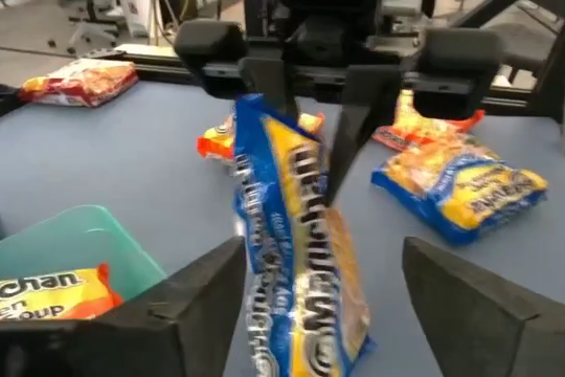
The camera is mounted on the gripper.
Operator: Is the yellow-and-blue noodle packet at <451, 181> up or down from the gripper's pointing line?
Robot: down
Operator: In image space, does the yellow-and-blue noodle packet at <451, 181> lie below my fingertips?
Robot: no
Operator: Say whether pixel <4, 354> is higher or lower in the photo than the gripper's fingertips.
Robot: lower
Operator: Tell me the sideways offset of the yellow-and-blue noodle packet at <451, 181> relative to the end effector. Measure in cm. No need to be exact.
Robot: right 13
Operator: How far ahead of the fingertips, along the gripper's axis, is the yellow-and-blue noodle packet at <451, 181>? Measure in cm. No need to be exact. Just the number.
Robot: 19
